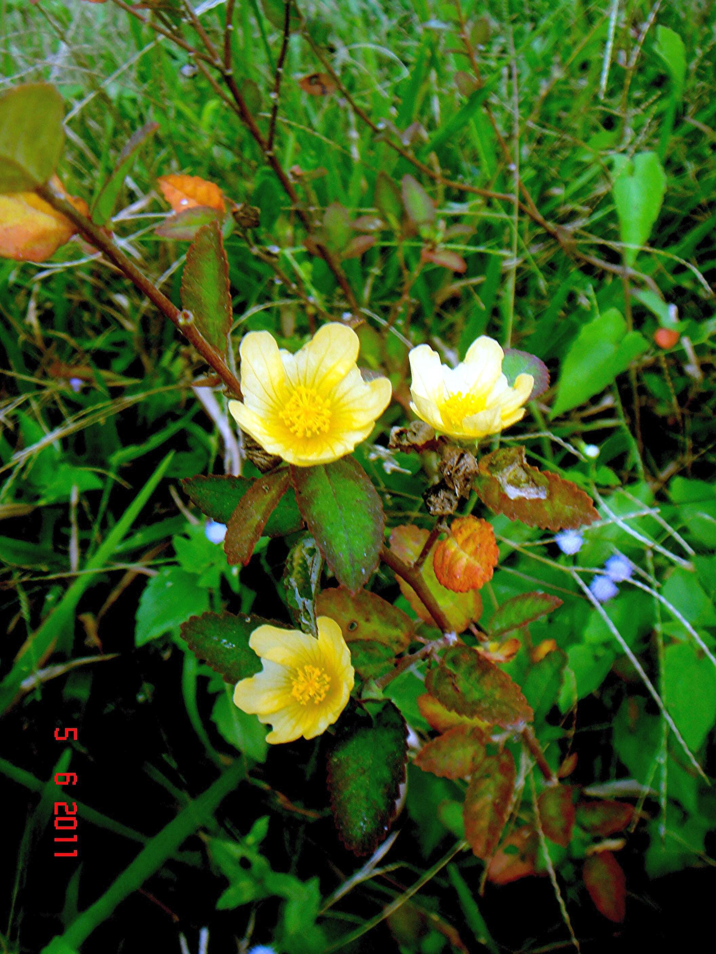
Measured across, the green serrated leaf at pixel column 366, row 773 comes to 0.5 inches.
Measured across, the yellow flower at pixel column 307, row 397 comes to 0.9 inches.
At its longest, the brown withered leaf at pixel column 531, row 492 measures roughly 0.8 inches.
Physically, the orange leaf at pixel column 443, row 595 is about 1.0 inches in length.
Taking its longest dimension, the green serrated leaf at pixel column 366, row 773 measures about 1.0 inches.
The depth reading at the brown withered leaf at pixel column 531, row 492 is 4.2 inches.
